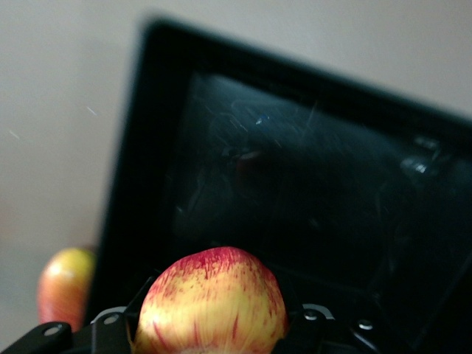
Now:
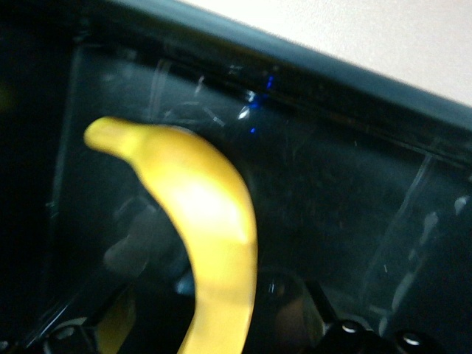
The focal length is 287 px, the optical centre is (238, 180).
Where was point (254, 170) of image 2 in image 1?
[300, 145]
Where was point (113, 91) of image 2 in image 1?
[212, 95]
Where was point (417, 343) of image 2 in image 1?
on the gripper
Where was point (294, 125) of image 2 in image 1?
[326, 115]
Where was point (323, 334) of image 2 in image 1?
on the gripper
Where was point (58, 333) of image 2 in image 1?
on the gripper
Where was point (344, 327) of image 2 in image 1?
on the gripper
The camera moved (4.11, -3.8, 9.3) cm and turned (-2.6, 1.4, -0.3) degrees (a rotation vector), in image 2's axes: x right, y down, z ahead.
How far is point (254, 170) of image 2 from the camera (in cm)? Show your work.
In image 1: (300, 145)
Lens distortion: small
Without the rotation = (300, 145) rotated by (2.6, -1.4, 0.3) degrees = (293, 132)
Shift in x = 293 - 254 = 39 px
Pixels from centre = 293 - 238 = 55 px
Depth = (focal length * move right - pixels from centre * move ahead) / shift = (287 * 4.11 - 55 * 9.3) / 39 = (1179.57 - 511.5) / 39 = 668.07 / 39 = 17.1 cm
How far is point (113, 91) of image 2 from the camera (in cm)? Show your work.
In image 1: (212, 95)
Lens distortion: small
Without the rotation = (212, 95) rotated by (2.6, -1.4, 0.3) degrees = (205, 80)
Shift in x = 205 - 113 = 92 px
Pixels from centre = 205 - 238 = -33 px
Depth = (focal length * move right - pixels from centre * move ahead) / shift = (287 * 4.11 - (-33) * 9.3) / 92 = (1179.57 - (-306.9)) / 92 = 1486.47 / 92 = 16.2 cm
